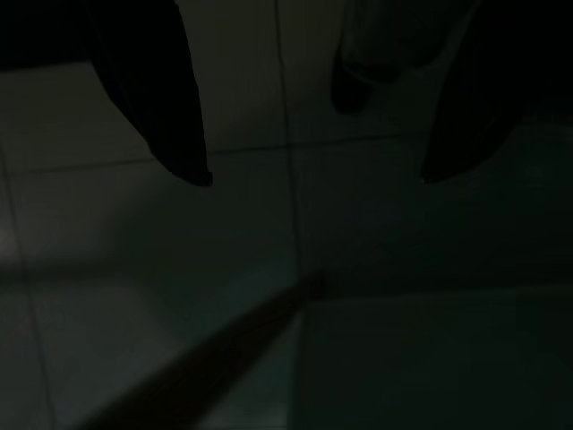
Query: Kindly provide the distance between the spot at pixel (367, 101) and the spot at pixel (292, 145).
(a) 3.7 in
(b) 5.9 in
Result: b
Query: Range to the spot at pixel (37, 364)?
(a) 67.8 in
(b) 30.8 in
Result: b
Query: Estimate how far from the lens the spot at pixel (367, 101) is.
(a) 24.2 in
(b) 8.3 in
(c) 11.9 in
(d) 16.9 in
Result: a
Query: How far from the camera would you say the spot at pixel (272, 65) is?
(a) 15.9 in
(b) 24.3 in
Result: b
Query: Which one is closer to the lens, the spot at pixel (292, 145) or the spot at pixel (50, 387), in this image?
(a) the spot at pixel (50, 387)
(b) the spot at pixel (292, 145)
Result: b
